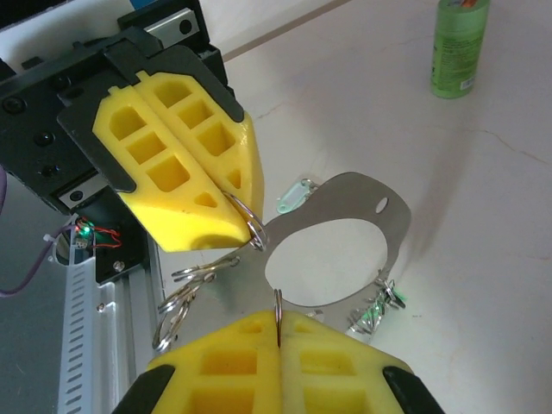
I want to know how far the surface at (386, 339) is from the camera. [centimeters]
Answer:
28.8 cm
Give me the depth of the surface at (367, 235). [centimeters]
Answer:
34.9 cm
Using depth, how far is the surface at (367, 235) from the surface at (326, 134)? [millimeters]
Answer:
163 mm
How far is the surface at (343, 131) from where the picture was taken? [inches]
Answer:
17.4 in
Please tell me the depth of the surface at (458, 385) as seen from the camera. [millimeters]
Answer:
256 mm
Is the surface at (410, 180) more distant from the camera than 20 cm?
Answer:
Yep
